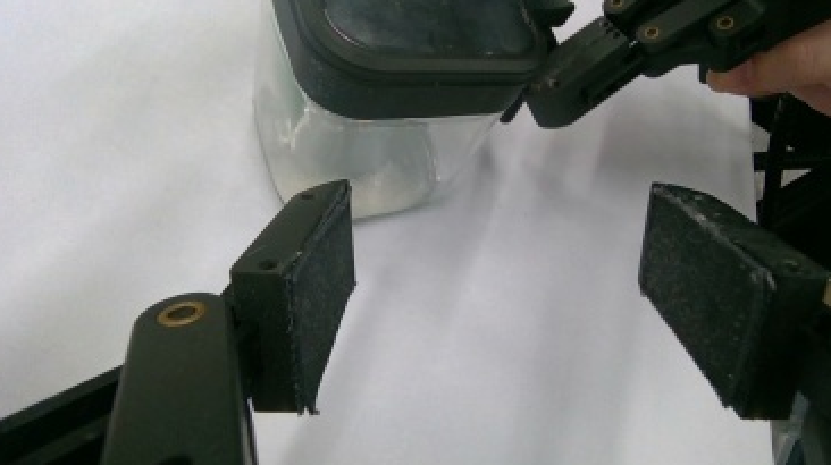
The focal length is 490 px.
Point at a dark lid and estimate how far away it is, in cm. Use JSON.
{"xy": [414, 41], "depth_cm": 13.1}
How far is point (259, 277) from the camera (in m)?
0.07
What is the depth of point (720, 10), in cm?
16.0
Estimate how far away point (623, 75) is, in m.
0.17
